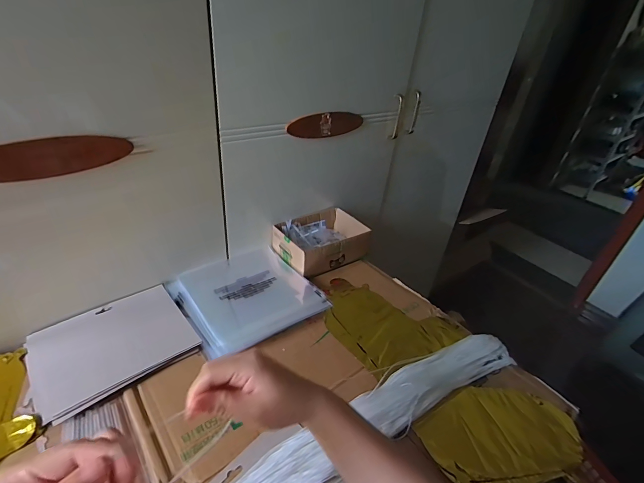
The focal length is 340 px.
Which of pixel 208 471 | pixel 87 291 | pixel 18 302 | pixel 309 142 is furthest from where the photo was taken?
pixel 309 142

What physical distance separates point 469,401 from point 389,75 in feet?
2.228

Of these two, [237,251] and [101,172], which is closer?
[101,172]

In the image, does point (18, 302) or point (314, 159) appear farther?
point (314, 159)

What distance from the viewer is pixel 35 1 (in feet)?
1.784

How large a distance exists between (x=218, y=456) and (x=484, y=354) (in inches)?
17.50

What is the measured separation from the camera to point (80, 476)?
18.1 cm

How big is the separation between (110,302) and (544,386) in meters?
0.745

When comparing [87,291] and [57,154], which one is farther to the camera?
[87,291]

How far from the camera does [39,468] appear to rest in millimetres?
188

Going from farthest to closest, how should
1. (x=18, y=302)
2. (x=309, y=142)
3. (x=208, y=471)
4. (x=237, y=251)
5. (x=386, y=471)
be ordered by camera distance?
(x=309, y=142) > (x=237, y=251) > (x=18, y=302) > (x=208, y=471) > (x=386, y=471)

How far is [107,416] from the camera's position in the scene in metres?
0.439

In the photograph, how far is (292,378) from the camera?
30.6 centimetres

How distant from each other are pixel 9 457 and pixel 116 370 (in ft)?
0.432

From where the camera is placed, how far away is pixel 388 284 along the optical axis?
2.397 ft

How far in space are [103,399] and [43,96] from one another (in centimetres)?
52.2

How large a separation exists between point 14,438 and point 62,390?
0.063m

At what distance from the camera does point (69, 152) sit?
44.4 centimetres

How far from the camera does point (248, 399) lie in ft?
0.919

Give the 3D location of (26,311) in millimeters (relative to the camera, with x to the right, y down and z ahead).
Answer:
(-468, 112, 540)

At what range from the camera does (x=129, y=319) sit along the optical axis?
1.833 feet

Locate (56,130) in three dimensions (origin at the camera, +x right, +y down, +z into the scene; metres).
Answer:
(-0.482, -0.202, 0.617)

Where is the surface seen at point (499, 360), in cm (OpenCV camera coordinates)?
(31.0, 20.8, 59.3)
